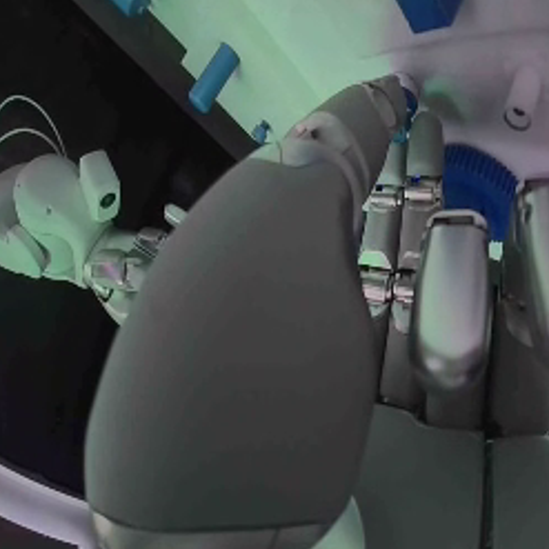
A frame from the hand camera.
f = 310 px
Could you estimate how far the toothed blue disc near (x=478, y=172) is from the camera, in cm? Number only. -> 10.8
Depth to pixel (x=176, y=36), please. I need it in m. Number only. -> 0.234
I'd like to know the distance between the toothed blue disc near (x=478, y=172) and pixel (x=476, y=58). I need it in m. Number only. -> 0.047
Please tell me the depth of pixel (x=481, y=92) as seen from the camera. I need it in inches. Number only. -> 3.3
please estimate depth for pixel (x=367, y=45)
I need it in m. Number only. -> 0.098
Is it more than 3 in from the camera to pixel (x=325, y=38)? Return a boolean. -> true
